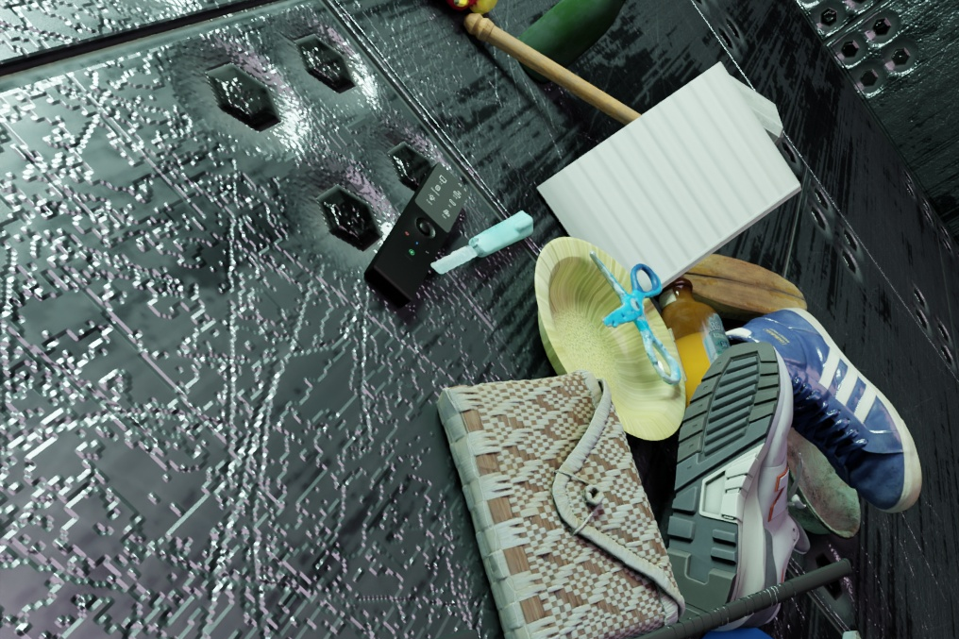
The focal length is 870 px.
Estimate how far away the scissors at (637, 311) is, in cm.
74.8
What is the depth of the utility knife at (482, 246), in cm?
67.3
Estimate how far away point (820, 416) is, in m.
0.781
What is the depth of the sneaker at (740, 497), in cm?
71.6
